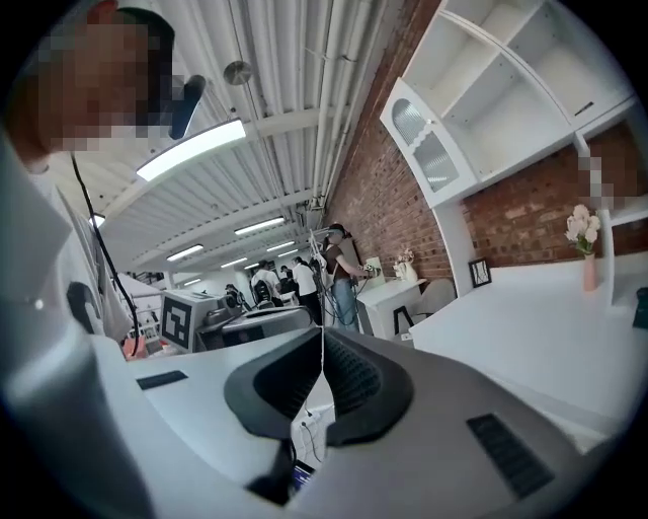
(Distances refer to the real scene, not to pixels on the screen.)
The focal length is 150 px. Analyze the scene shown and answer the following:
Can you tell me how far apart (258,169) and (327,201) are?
6.102 feet

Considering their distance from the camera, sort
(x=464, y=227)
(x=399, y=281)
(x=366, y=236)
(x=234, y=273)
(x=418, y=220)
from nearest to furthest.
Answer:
1. (x=464, y=227)
2. (x=418, y=220)
3. (x=399, y=281)
4. (x=366, y=236)
5. (x=234, y=273)

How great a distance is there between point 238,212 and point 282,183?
1221 mm

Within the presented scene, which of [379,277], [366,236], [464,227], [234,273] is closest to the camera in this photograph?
[464,227]

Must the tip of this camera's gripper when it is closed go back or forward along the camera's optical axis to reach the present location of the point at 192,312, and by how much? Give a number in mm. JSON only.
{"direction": "forward", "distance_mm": 31}

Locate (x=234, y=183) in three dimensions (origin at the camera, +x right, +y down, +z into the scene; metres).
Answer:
(-1.519, -1.214, 2.212)

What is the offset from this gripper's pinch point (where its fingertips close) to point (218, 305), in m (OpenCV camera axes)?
(-0.145, 0.017, 0.081)

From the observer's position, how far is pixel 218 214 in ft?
9.364

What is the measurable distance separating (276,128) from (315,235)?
230.2 cm

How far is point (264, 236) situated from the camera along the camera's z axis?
13.177 feet

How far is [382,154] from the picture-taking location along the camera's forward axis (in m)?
1.287

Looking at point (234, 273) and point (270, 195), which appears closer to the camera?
point (270, 195)

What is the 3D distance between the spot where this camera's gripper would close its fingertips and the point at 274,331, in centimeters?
7.9

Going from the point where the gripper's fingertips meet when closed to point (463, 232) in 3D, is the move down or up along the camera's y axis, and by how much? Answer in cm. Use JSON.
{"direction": "up", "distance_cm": 18.9}

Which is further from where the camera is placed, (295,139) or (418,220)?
(295,139)

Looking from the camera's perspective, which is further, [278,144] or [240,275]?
[240,275]

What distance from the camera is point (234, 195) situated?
249.2 cm

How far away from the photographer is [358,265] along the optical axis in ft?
9.144

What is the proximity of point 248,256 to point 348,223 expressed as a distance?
112.18 inches

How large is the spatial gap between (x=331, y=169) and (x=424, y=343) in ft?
7.800

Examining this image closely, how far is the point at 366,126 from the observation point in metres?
1.306

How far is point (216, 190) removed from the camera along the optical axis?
6.989 ft

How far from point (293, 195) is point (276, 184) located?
1.924 feet

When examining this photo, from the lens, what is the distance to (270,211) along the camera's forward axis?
3.557 meters

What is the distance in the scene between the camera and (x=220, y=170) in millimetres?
1786

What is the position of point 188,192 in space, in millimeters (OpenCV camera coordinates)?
(-2144, -1014, 1836)

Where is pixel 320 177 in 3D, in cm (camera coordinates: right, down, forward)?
(-7.8, -130.0, 237.4)
